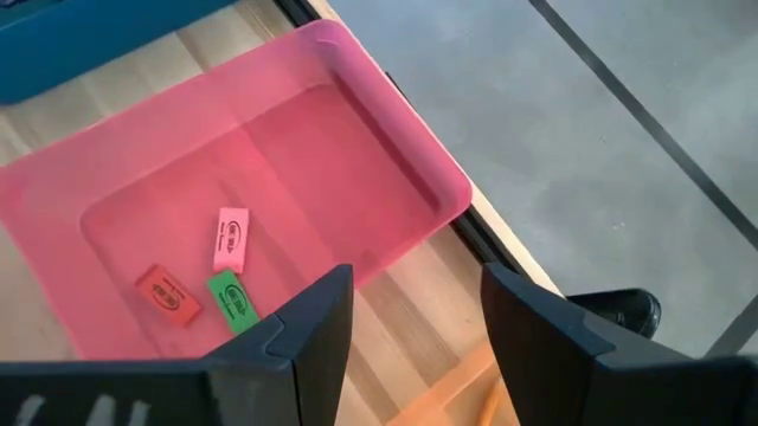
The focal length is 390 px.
Input: Up or down from the gripper's aim in the wrist cam: how far to the green eraser @ <227, 290>? Give it in mm.
Output: down 97 mm
Input: To center the pink bin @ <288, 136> on the gripper's axis, what sideways and vertical motion is required? Give it in mm.
Output: left 96 mm, then up 1 mm
Input: if the hand moves 330 mm straight ahead, does it still fall short of the pink bin
Output: no
Input: Give me the fingertip distance to the pink eraser @ <232, 217>. Give it in mm.
Output: 231 mm
Input: For alignment with the green eraser @ <227, 290>, is a left correction of the hand required?
Output: yes
Input: Along the gripper's pointing direction, would the green eraser @ <227, 290> lie beyond a 400 mm advance?
Output: no
